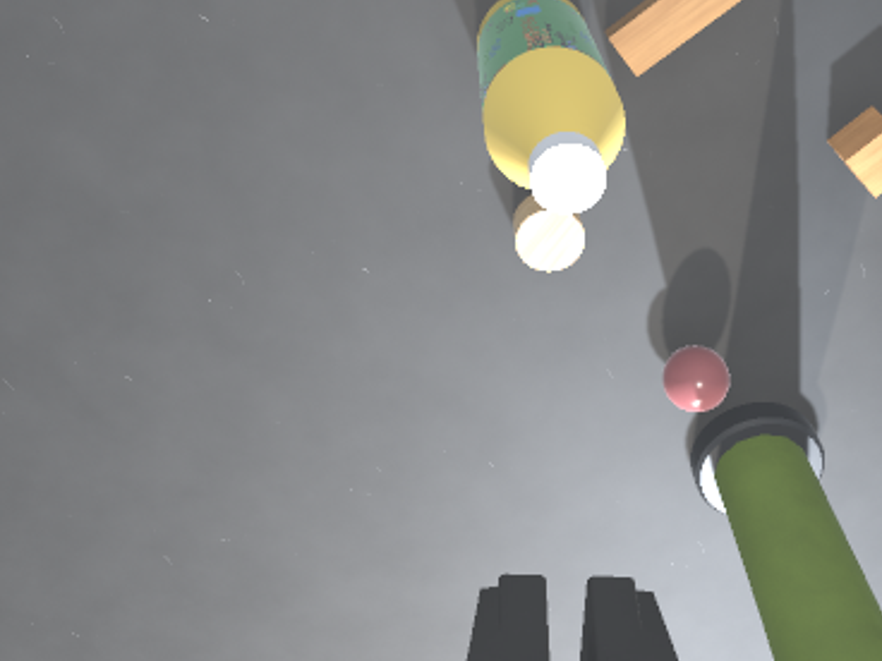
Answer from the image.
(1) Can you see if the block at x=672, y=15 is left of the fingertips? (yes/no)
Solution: No
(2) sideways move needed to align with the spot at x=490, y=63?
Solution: Left: 15 millimetres
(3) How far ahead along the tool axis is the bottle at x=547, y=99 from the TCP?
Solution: 300 millimetres
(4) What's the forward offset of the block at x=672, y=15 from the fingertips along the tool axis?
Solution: 439 millimetres
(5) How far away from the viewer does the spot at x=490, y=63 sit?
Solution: 462 millimetres
